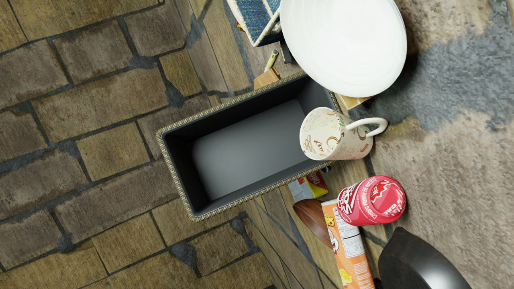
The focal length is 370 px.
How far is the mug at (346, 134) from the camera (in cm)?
56.7
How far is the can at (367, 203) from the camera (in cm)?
62.3
